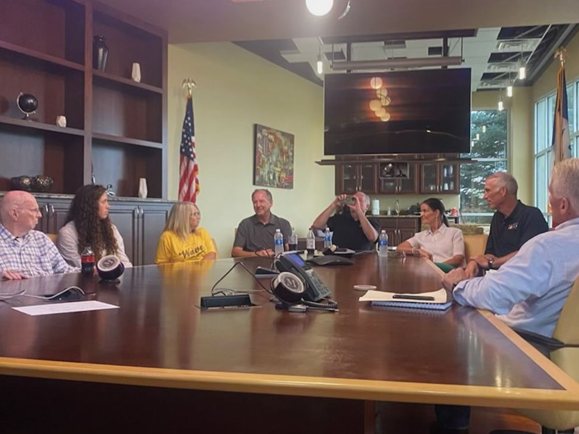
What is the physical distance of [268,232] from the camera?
14.1 feet

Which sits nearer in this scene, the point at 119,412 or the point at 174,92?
the point at 119,412

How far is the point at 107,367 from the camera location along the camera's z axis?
915mm

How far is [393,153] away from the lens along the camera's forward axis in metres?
6.23

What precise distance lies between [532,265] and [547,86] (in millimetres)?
7958

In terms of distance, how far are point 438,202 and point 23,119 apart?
3.40m

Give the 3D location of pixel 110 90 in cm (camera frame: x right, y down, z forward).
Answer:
(-175, -124, 512)

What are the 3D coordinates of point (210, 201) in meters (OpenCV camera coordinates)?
(-1.00, -0.20, 6.51)

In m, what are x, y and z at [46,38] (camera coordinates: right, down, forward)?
(-2.09, -1.54, 4.52)

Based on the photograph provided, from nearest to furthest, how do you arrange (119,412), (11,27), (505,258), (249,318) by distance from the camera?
(119,412) < (249,318) < (505,258) < (11,27)

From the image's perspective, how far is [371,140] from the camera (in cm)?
631

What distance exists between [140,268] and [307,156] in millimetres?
6360

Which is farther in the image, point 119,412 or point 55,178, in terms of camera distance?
point 55,178

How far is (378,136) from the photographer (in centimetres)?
628

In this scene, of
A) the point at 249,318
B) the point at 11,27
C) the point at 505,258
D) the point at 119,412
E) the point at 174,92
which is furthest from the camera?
the point at 174,92

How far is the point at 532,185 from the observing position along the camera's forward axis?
9161mm

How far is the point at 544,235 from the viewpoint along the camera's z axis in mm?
1607

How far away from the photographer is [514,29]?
6381 mm

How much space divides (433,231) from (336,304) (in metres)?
2.83

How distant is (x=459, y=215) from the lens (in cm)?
932

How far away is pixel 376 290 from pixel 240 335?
815mm

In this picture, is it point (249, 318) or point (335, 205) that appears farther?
point (335, 205)

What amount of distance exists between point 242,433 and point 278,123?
7176mm
